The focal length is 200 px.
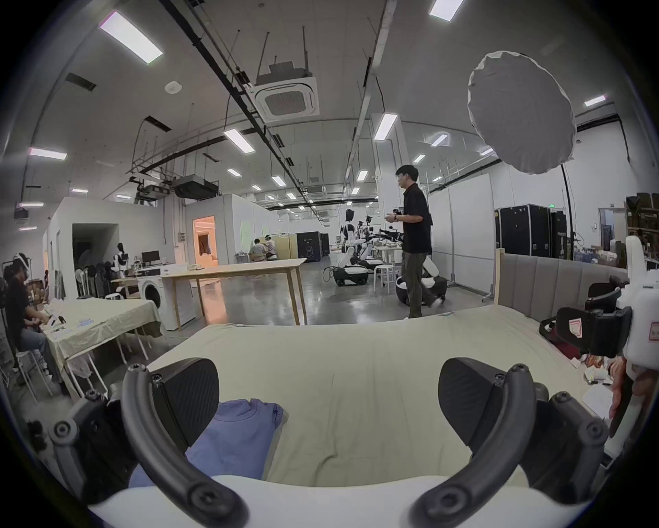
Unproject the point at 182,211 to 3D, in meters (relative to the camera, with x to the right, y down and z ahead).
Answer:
(-5.881, -2.108, 6.194)

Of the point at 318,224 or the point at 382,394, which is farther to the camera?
the point at 318,224

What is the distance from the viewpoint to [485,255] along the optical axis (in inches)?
88.48

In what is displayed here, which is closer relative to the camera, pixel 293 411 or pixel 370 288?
pixel 293 411

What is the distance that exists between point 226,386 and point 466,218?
3468 mm

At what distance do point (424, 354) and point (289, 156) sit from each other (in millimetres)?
8942

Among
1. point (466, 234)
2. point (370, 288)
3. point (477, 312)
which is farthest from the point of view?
point (370, 288)

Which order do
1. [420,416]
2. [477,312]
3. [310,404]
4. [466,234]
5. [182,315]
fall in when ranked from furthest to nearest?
1. [466,234]
2. [182,315]
3. [477,312]
4. [310,404]
5. [420,416]

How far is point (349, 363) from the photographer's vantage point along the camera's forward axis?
70.8 centimetres

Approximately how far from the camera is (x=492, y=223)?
2045 millimetres

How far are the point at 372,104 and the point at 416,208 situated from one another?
513.9cm

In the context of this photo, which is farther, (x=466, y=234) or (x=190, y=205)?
(x=190, y=205)

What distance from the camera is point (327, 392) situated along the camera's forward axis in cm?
54.5

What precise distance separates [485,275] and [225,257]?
24.684 ft

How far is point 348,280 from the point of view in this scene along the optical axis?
3.907m

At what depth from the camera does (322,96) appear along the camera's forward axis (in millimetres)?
4109

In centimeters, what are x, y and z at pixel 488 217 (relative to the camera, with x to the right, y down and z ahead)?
(222.2, -65.7, 210.1)

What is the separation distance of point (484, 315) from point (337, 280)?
3.084m

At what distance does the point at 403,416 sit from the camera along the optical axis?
0.401 meters

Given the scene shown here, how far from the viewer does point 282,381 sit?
610 mm

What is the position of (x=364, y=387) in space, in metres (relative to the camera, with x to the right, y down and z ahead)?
(0.115, 0.403, 0.556)

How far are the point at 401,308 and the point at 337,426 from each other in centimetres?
223.9

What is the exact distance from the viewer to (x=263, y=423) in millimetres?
380
